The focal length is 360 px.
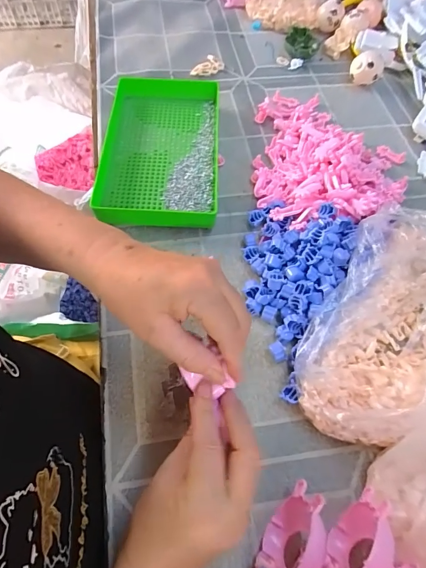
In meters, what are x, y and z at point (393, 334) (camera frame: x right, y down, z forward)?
(0.189, 0.052, 0.392)

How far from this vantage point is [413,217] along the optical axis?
0.391 m

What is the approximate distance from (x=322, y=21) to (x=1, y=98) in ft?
2.262

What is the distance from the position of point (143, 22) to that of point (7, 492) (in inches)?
29.75

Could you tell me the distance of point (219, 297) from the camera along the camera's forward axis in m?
0.246

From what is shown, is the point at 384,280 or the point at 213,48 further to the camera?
the point at 213,48

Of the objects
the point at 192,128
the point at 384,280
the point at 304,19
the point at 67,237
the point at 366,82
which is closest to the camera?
the point at 67,237

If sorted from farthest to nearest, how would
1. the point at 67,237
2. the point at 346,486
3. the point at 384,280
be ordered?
1. the point at 384,280
2. the point at 346,486
3. the point at 67,237

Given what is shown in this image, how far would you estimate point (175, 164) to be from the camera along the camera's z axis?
0.468 metres

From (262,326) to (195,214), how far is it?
147 mm

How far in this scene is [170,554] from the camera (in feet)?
0.773

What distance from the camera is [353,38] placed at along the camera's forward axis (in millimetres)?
610

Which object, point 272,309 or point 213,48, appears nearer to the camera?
point 272,309

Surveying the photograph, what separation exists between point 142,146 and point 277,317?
29.6cm

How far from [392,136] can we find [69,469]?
0.588 meters

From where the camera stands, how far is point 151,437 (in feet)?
1.104

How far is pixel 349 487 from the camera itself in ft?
1.082

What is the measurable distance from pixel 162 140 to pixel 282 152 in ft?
0.554

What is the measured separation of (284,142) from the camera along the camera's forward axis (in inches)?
19.61

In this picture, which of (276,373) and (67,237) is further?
(276,373)

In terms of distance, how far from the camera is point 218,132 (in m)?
0.513

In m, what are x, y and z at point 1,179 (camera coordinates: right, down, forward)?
(-0.188, -0.094, 0.302)

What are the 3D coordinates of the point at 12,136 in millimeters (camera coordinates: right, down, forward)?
(-500, -367, 844)
